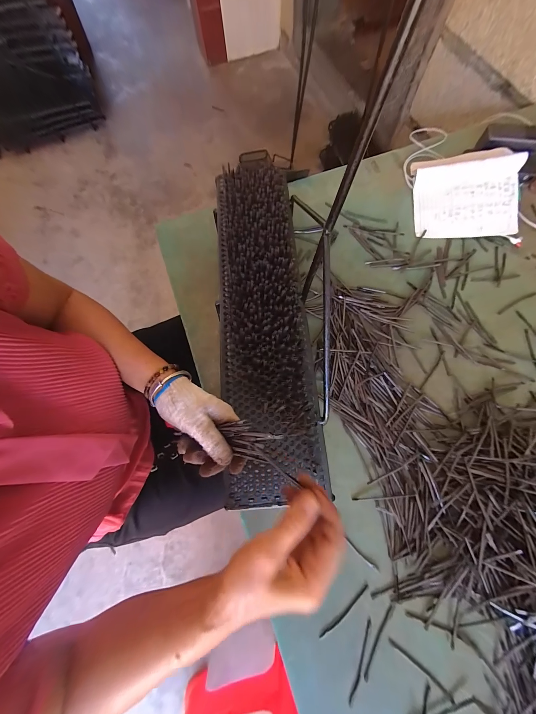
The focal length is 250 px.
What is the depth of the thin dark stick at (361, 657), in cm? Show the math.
Opposite edges: (370, 619), (350, 706)
Real size: about 12.3 cm
Size in the image = sqrt((370 - 350)^2 + (706 - 619)^2) = 89 px
Distance from the camera = focal length * real size / size in the image = 250 * 12.3 / 89 = 34.6 cm
